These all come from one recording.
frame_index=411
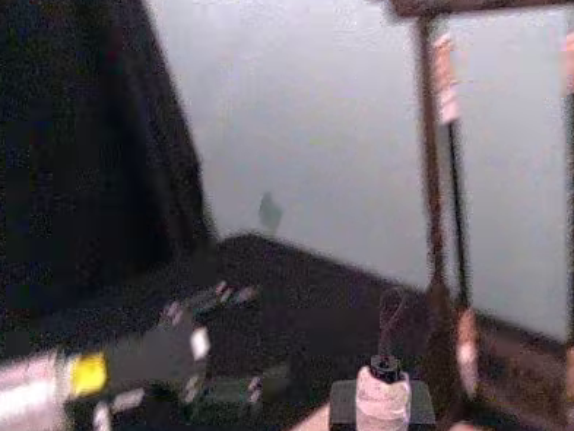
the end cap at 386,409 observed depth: 136 mm
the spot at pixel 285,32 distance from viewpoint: 720 mm
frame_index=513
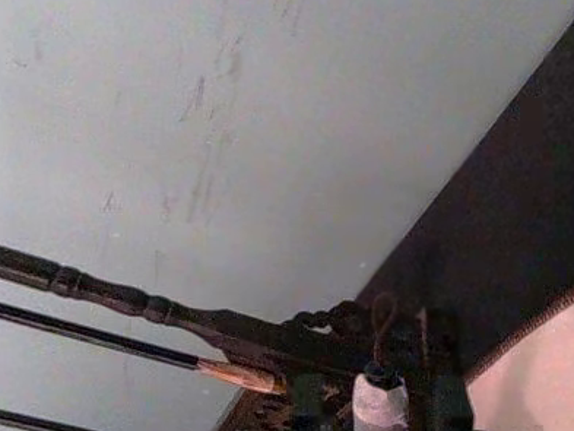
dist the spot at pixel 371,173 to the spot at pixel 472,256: 109 mm
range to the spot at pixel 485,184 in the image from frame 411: 558 mm
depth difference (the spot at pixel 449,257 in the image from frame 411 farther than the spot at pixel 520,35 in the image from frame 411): 171 mm
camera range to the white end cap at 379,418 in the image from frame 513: 139 mm
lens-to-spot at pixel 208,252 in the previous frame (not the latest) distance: 951 mm
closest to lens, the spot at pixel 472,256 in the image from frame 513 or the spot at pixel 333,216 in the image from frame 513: The spot at pixel 472,256 in the image from frame 513
